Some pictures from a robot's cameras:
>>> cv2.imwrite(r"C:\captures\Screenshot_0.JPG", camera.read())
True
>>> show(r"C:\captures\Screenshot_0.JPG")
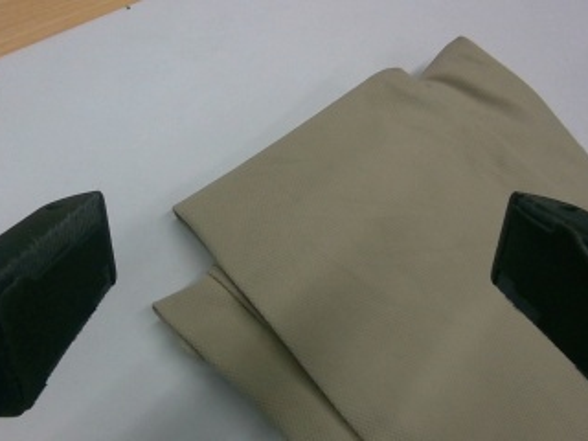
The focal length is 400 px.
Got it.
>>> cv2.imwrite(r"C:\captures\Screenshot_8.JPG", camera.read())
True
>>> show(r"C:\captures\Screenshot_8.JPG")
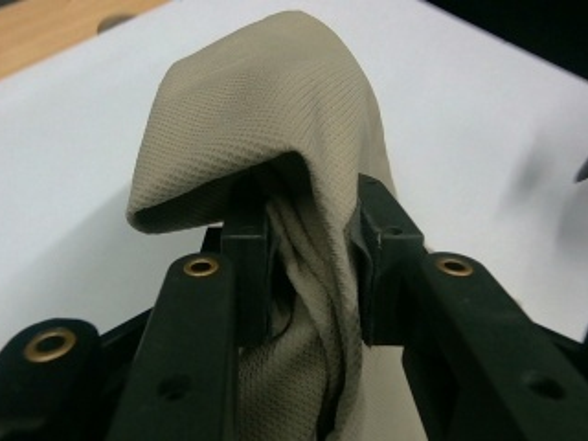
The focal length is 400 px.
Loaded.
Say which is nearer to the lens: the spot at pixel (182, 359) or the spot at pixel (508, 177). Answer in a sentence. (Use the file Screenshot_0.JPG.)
The spot at pixel (182, 359) is closer to the camera.

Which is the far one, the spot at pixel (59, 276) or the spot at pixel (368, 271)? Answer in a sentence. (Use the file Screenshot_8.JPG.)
The more distant is the spot at pixel (59, 276).

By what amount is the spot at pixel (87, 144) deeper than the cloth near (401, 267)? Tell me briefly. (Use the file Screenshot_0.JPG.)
Roughly 3.0 centimetres.

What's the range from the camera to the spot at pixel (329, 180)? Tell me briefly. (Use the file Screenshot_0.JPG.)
Roughly 16.6 centimetres from the viewpoint.

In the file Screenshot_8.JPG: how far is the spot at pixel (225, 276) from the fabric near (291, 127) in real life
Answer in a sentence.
It's about 3.6 centimetres.

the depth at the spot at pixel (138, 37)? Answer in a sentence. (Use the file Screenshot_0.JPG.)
I'd estimate 22.0 centimetres.

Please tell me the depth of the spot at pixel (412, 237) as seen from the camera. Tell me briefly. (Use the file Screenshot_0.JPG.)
Approximately 16.0 centimetres.

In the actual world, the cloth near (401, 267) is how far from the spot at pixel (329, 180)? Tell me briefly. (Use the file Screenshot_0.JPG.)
Approximately 4.5 centimetres.

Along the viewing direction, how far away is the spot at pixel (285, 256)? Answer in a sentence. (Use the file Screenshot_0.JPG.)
I'd say 14.8 centimetres.

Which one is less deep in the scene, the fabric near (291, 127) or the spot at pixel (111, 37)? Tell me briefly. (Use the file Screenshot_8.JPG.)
The fabric near (291, 127).

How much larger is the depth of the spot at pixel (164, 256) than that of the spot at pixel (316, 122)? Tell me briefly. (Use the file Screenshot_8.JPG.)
Roughly 12.0 centimetres.

